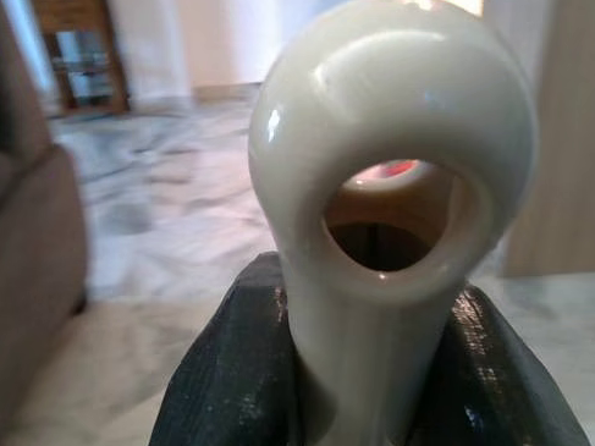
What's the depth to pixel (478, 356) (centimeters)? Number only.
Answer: 6.6
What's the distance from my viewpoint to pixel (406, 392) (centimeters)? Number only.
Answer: 6.6
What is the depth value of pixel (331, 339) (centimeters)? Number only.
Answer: 6.1
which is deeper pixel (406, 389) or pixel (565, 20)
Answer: pixel (565, 20)
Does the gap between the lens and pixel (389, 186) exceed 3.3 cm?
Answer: yes
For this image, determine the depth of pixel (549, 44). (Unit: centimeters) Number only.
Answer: 102.5
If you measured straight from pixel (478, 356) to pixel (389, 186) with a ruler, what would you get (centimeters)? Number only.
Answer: 2.6
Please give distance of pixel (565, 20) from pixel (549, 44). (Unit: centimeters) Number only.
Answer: 5.2
